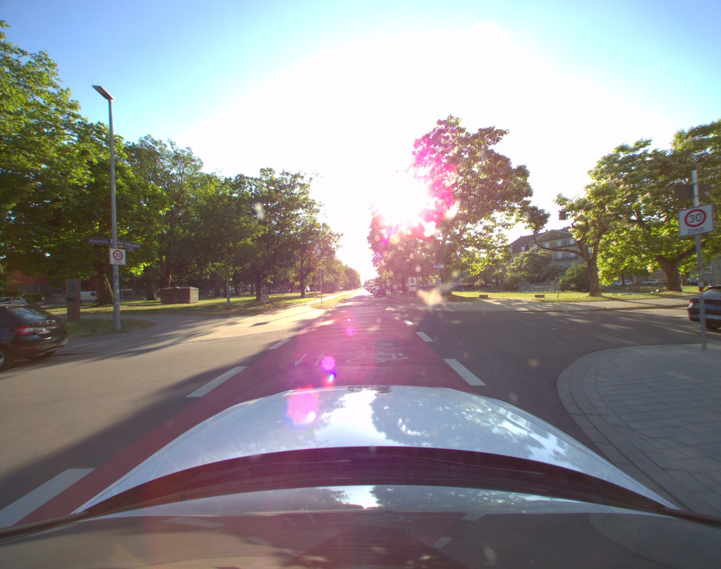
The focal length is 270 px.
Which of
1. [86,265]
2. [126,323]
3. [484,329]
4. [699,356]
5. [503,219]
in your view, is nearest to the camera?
[699,356]

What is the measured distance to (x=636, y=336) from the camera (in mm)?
7481

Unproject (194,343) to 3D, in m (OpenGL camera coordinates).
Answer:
(-5.24, -1.84, -8.27)

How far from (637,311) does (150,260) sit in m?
31.4

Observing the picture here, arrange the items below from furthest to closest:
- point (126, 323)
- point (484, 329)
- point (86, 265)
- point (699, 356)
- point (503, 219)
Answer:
point (503, 219), point (86, 265), point (126, 323), point (484, 329), point (699, 356)

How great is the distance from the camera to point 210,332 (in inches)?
397

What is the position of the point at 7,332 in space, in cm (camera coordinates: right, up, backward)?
(-770, -106, -579)

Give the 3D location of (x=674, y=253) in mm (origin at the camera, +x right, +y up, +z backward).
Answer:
(27309, 2543, -23839)

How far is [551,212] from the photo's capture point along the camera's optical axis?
2190cm

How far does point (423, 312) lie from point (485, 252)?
1519 centimetres

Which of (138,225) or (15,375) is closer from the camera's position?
(15,375)

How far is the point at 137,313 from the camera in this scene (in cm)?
1517

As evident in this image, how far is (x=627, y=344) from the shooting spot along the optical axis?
6.60 m

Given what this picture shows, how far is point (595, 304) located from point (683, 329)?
9.65m

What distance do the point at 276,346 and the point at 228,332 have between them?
4.16 meters

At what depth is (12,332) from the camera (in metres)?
5.85

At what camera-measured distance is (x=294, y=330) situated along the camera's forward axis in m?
10.5

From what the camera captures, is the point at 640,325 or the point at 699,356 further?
the point at 640,325

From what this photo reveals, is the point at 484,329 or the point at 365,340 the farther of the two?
the point at 484,329

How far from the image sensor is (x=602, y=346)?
6399 mm

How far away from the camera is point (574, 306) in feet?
53.1

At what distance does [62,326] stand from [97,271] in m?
20.9

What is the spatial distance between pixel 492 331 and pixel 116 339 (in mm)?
12292
